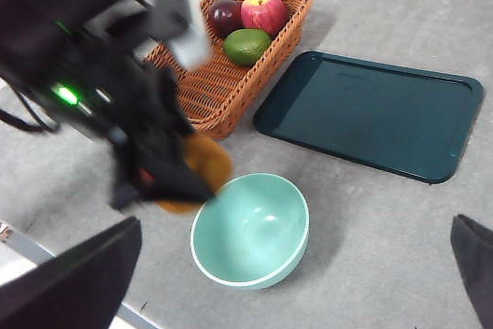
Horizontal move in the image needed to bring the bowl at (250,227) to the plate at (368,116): right.
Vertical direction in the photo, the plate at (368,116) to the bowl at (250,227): down.
